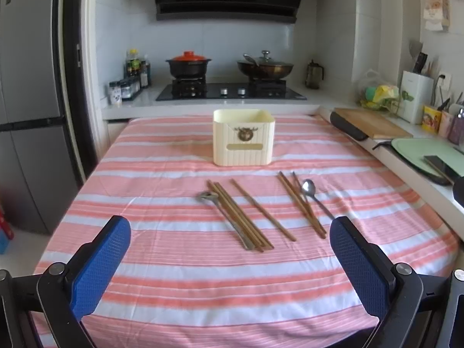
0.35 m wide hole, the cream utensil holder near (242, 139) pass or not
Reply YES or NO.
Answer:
YES.
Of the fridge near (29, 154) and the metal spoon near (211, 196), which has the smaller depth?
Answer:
The metal spoon, I think.
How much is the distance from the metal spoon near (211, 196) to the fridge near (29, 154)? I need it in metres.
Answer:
roughly 1.107 m
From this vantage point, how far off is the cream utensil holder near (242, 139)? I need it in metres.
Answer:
It's about 0.606 m away.
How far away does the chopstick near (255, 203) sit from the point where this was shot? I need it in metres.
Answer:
Looks like 0.490 m.
